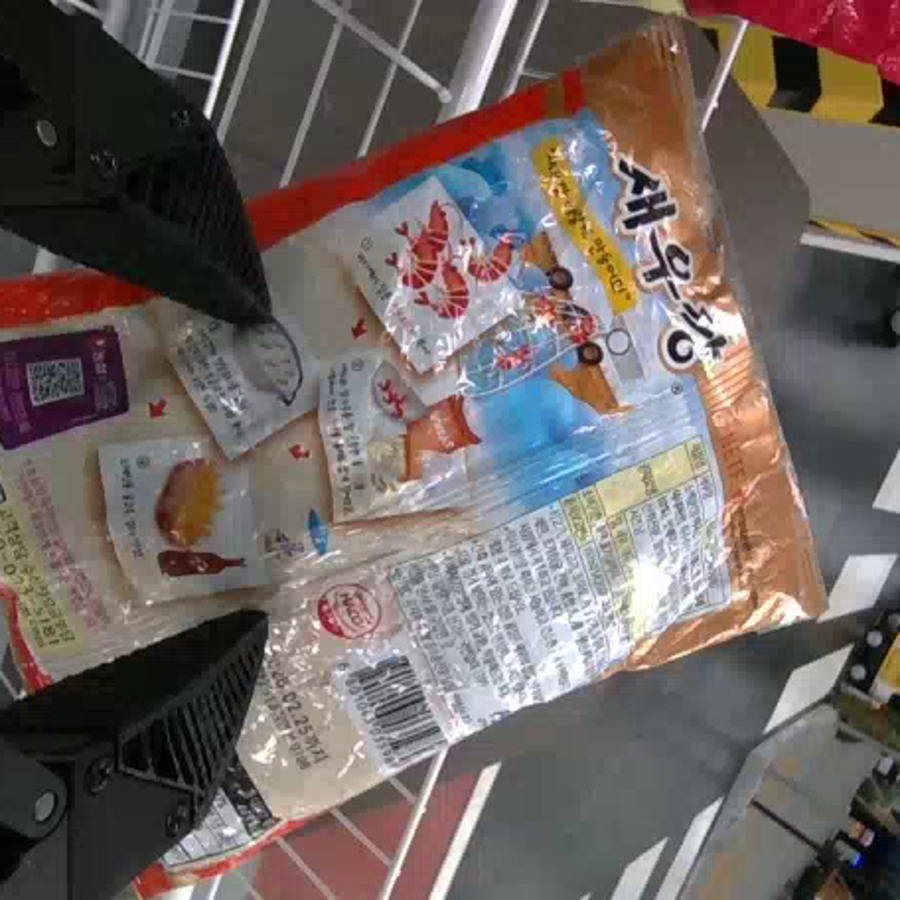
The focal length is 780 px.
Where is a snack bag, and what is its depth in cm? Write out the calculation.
Pixel: (492, 474)
Edges: (11, 605), (745, 331)
Apparent span = sqrt((745 - 11)^2 + (605 - 331)^2) = 783 px
True span ≈ 19.1 cm
Depth = focal length * true span / apparent span = 780 * 19.1 / 783 = 19.0 cm
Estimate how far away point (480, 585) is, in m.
0.190
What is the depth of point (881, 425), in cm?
480.8
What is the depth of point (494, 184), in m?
0.183
